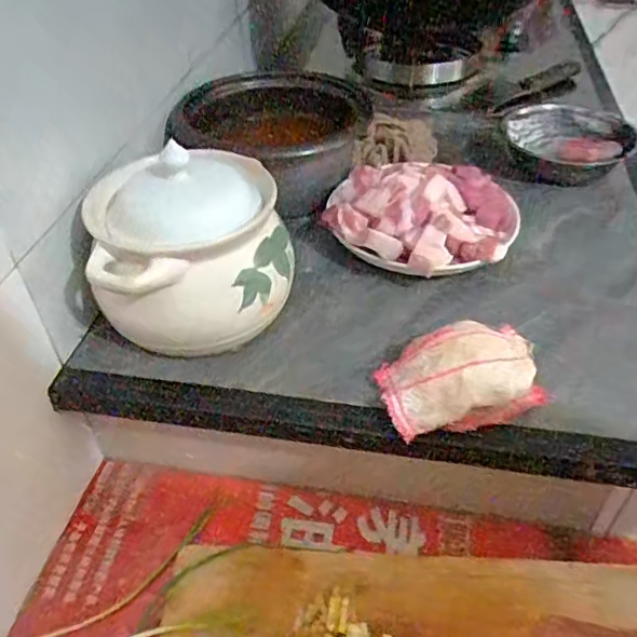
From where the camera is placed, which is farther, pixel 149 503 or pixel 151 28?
pixel 151 28

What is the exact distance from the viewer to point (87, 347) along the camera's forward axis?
0.529m

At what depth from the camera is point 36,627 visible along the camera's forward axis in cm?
48.7

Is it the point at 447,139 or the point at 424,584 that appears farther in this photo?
the point at 447,139

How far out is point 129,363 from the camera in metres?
0.519

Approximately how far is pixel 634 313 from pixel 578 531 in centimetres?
20.8

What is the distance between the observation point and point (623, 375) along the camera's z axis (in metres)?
0.511

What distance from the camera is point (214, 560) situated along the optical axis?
1.675ft

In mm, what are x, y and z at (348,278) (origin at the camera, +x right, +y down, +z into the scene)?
(30, -40, 599)

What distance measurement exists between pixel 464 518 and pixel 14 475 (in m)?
0.409

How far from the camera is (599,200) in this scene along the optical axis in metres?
0.709

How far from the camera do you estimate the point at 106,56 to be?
103.1 centimetres

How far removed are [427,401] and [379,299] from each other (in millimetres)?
149

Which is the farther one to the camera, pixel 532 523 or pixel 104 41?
pixel 104 41

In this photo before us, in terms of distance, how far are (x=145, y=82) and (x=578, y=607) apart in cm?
102.1

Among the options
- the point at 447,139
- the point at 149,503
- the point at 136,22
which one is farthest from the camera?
the point at 136,22

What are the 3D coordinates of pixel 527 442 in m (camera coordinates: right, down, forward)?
(0.159, 0.094, 0.456)

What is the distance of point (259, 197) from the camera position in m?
0.517

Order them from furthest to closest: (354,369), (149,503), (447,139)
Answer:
(447,139)
(149,503)
(354,369)

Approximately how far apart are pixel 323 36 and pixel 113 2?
33.9 centimetres

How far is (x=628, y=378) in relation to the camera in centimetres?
50.7

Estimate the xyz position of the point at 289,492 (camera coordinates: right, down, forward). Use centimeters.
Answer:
(-2.7, 16.7, 57.3)

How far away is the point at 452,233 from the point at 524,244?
0.373 ft
